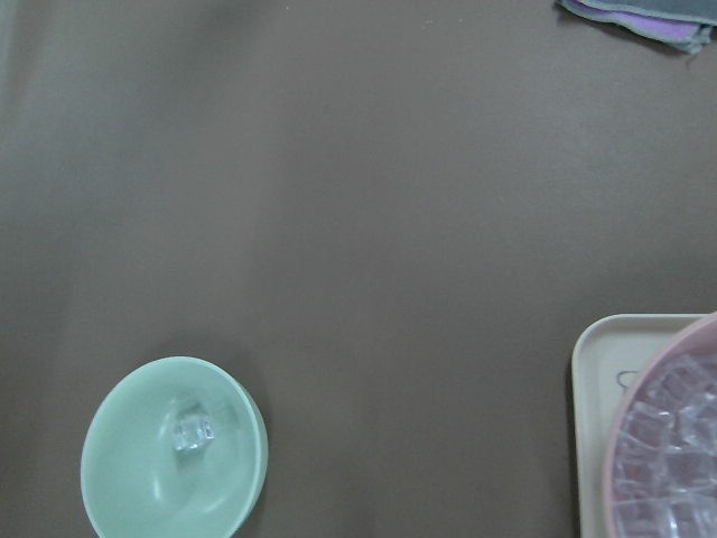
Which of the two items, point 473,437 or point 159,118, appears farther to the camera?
point 159,118

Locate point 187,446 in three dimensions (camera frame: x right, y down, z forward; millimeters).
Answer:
(-131, 136, 394)

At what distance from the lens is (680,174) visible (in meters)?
0.372

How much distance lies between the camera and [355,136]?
44.5cm

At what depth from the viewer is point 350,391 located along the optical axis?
1.256ft

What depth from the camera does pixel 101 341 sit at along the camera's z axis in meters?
0.446

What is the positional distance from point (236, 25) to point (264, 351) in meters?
0.327

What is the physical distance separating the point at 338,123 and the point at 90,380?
1.001 feet

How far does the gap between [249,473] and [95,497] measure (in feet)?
0.339

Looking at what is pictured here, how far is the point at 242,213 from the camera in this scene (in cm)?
44.9

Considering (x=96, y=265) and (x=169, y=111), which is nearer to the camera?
(x=96, y=265)

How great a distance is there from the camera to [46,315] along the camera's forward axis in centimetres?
46.8

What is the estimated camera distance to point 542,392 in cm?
35.1

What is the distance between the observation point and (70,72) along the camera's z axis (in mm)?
550

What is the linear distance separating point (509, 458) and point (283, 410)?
0.164m

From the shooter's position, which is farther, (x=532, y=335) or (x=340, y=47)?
(x=340, y=47)

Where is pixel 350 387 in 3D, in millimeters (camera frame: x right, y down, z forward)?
(-7, 89, 384)

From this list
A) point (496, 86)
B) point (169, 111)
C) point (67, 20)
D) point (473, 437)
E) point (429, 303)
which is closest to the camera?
point (473, 437)

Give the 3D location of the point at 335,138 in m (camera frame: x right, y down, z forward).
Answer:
(-0.021, -0.112, 0.449)

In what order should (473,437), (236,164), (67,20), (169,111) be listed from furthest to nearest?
(67,20), (169,111), (236,164), (473,437)

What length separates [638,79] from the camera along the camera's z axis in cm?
40.0

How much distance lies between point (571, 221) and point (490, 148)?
0.086 meters

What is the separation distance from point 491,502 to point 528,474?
0.030 m
